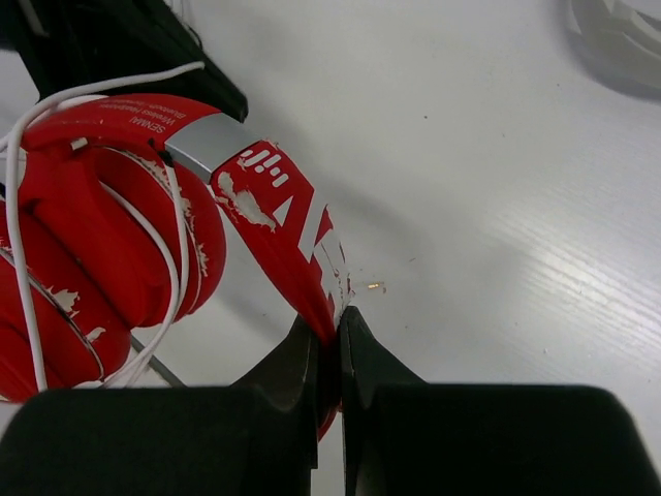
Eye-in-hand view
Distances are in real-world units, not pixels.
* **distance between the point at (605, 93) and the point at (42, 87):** 36.1 cm
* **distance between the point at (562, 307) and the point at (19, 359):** 32.1 cm
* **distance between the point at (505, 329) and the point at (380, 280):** 10.8 cm
